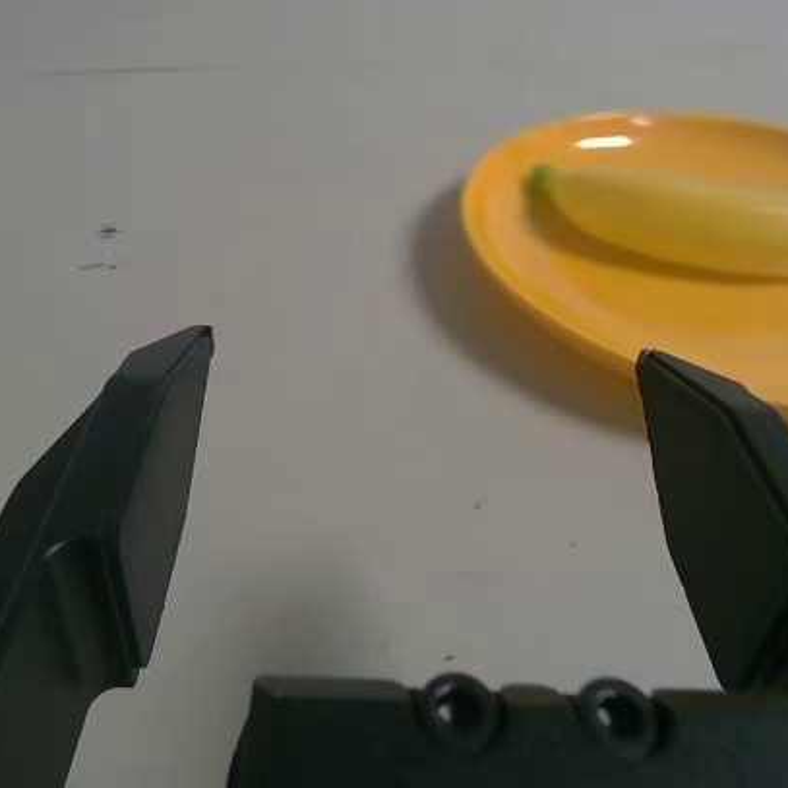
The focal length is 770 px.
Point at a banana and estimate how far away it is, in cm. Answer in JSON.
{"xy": [680, 217], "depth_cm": 25.5}
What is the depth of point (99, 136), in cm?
35.6
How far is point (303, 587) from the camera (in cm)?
17.0
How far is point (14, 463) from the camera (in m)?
0.202
